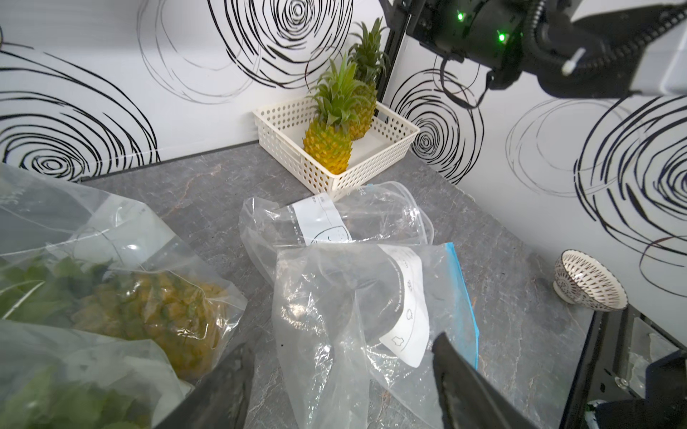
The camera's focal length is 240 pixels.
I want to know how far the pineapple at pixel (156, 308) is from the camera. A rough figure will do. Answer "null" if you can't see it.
22 cm from the camera.
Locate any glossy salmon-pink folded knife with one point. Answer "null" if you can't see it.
null
